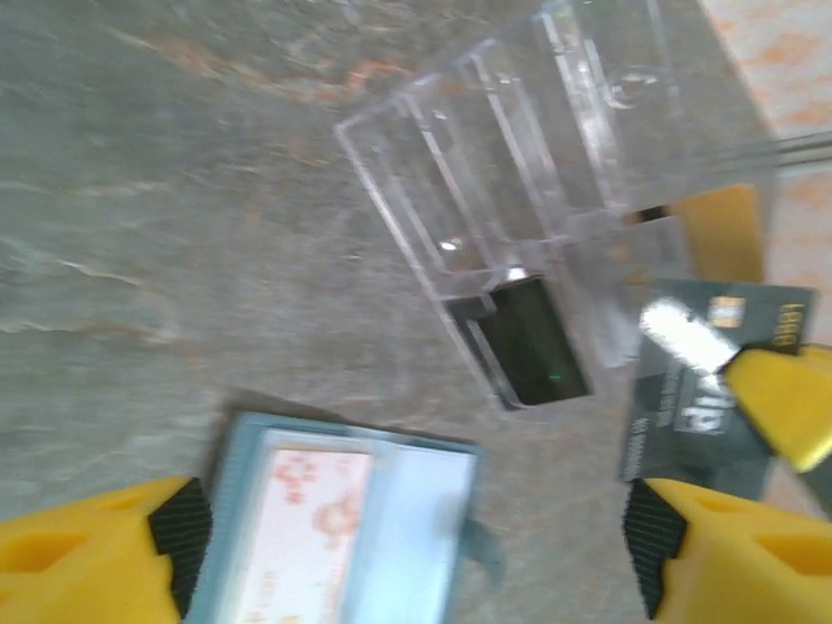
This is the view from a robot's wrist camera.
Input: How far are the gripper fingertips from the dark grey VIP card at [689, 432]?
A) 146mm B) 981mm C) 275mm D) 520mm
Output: A)
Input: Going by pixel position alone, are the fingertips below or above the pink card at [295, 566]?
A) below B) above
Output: B)
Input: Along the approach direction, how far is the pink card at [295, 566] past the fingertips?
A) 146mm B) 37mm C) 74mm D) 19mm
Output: C)
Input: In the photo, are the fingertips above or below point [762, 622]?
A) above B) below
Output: A)
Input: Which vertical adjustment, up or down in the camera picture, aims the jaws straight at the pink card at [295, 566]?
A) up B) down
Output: B)
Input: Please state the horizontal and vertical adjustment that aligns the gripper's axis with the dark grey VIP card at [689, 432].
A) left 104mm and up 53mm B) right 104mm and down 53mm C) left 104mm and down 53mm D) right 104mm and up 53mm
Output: B)
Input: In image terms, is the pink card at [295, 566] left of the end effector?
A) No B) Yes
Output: B)
